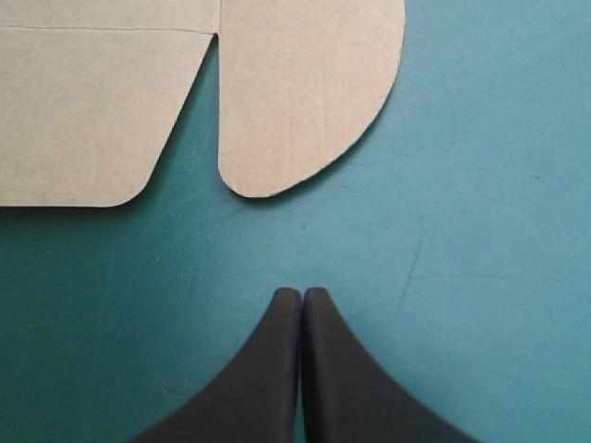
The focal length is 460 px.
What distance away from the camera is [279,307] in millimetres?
105

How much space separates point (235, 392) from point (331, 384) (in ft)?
0.051

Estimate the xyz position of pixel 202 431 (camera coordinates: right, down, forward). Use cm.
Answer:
(-1.2, 2.7, 6.2)

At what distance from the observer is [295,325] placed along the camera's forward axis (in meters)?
0.098

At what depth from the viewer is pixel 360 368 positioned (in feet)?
0.271

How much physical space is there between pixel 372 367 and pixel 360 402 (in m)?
0.012

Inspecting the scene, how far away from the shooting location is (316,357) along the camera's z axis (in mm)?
87

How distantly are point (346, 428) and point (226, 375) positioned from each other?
0.024 metres

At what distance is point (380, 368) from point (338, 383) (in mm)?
10

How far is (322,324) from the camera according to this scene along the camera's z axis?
98 mm

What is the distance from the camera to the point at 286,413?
68mm

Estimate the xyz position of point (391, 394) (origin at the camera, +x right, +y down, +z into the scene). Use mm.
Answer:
(15, 27, 75)

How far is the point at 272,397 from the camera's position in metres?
0.073

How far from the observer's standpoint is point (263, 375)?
80 millimetres

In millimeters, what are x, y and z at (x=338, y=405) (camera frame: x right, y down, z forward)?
(6, 27, 71)

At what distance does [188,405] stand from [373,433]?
27mm

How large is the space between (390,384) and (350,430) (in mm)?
17

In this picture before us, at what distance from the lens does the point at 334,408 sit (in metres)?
0.070
